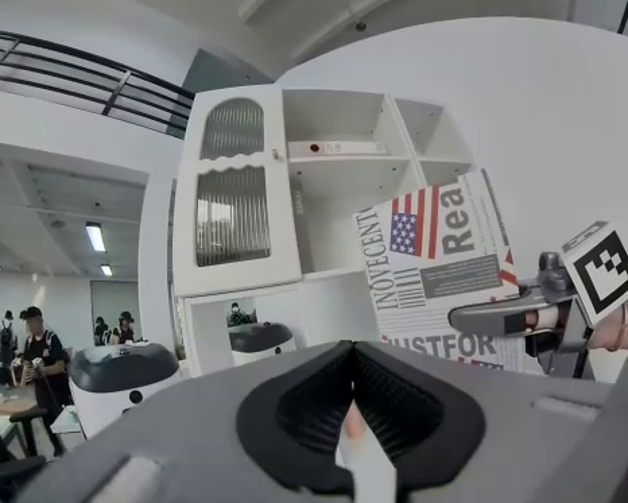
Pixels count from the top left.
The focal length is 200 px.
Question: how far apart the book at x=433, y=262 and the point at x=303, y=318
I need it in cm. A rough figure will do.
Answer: About 138 centimeters.

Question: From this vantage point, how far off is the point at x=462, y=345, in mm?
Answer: About 189 millimeters.

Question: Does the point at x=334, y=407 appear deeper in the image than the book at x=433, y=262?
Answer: Nope.

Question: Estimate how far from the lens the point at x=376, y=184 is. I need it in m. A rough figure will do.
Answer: About 0.71 meters.

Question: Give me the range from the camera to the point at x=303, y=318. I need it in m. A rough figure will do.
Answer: About 1.48 meters.

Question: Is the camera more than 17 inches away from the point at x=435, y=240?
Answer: Nope.

